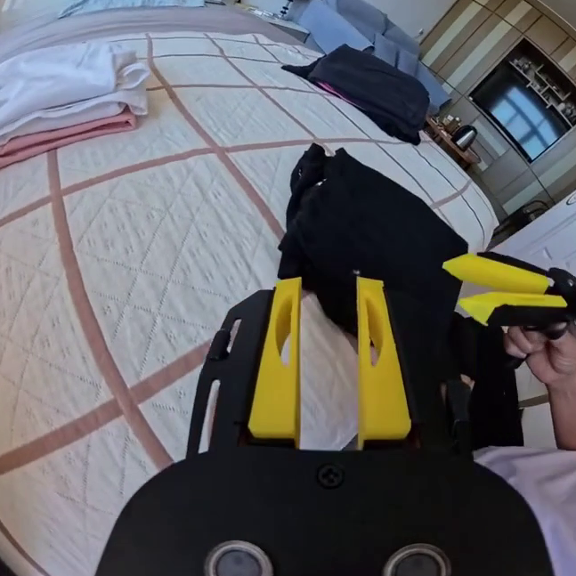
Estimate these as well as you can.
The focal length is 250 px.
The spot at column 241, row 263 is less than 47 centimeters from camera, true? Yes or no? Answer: yes
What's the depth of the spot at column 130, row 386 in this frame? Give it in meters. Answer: approx. 0.132 meters
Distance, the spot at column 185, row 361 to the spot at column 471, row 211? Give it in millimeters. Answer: approx. 635 millimeters
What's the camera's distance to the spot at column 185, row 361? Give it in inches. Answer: approx. 6.0 inches
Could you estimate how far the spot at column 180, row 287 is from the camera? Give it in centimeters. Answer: approx. 17.3 centimeters
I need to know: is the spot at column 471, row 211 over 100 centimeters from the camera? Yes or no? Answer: no
